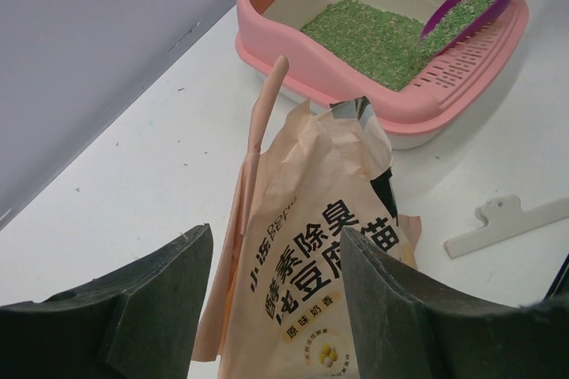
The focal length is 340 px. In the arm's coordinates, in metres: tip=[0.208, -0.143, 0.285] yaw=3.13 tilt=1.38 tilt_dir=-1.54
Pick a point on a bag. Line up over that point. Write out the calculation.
Bag: pixel (314, 189)
Where the gripper would land: (322, 293)
Error right in the picture ≈ 0.005 m, ignoring height (the point only appears left of the landing spot because of the viewpoint)
Error up in the picture ≈ 0.059 m
Picture right, in the arm's axes = (cos(yaw), sin(yaw)) = (cos(3.13), sin(3.13)) = (-1.000, 0.012)
Picture up, in the arm's axes = (-sin(yaw), cos(yaw)) = (-0.012, -1.000)
Move = error right * picture right + error up * picture up = 0.005 * (-1.000, 0.012) + 0.059 * (-0.012, -1.000) = (-0.006, -0.059) m
Goal = tip + move = (0.208, -0.143) + (-0.006, -0.059) = (0.202, -0.202) m
Distance to move = sqrt((-0.006)^2 + (-0.059)^2) = 0.059 m
Already lined up (within 0.02 m)? 0.059 >= 0.02, so no
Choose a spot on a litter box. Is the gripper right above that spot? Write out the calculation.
Litter box: pixel (416, 110)
Where the gripper would land: (322, 293)
Error right in the picture ≈ 0.107 m
Error up in the picture ≈ 0.208 m
Picture right, in the arm's axes = (cos(yaw), sin(yaw)) = (cos(3.13), sin(3.13)) = (-1.000, 0.012)
Picture up, in the arm's axes = (-sin(yaw), cos(yaw)) = (-0.012, -1.000)
Move = error right * picture right + error up * picture up = 0.107 * (-1.000, 0.012) + 0.208 * (-0.012, -1.000) = (-0.109, -0.207) m
Goal = tip + move = (0.208, -0.143) + (-0.109, -0.207) = (0.099, -0.350) m
Distance to move = sqrt((-0.109)^2 + (-0.207)^2) = 0.234 m
Lined up (within 0.02 m)? 0.234 >= 0.02, so no
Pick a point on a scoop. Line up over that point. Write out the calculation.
Scoop: pixel (479, 23)
Where the gripper would land: (322, 293)
Error right in the picture ≈ 0.199 m
Error up in the picture ≈ 0.326 m
Picture right, in the arm's axes = (cos(yaw), sin(yaw)) = (cos(3.13), sin(3.13)) = (-1.000, 0.012)
Picture up, in the arm's axes = (-sin(yaw), cos(yaw)) = (-0.012, -1.000)
Move = error right * picture right + error up * picture up = 0.199 * (-1.000, 0.012) + 0.326 * (-0.012, -1.000) = (-0.203, -0.324) m
Goal = tip + move = (0.208, -0.143) + (-0.203, -0.324) = (0.005, -0.467) m
Distance to move = sqrt((-0.203)^2 + (-0.324)^2) = 0.382 m
Already lined up (within 0.02 m)? 0.382 >= 0.02, so no
